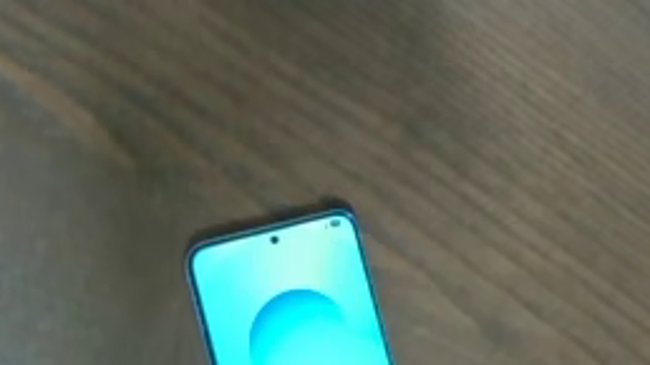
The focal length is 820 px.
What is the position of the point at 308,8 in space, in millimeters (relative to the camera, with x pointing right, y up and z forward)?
(-6, 74, 355)

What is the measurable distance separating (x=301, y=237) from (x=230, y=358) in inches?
2.10

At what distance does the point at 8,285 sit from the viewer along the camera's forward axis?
0.30 metres

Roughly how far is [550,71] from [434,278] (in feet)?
0.40

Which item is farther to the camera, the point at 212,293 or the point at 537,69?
the point at 537,69

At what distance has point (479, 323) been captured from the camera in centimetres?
35.7

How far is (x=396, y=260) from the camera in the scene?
1.144ft

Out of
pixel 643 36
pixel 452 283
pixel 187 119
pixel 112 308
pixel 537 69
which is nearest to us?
pixel 112 308

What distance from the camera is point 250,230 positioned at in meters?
0.33

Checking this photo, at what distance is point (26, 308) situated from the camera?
11.82 inches

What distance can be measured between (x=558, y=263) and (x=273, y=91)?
15.4 centimetres

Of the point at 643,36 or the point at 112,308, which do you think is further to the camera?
the point at 643,36

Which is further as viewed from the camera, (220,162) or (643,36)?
(643,36)

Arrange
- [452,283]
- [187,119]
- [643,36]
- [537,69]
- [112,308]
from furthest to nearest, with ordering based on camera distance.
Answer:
1. [643,36]
2. [537,69]
3. [452,283]
4. [187,119]
5. [112,308]

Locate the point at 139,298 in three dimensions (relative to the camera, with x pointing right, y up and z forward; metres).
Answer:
(-0.067, -0.043, 0.313)

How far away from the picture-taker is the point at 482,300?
0.36 m

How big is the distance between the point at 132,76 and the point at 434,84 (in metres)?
0.13

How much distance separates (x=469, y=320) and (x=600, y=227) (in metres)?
0.09

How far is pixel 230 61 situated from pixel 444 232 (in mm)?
116

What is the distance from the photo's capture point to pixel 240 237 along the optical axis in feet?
1.06

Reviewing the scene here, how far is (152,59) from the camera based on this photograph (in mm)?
329

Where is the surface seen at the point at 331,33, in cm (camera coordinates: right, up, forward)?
(0.4, 6.4, 35.7)

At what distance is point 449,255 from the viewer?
0.36 m
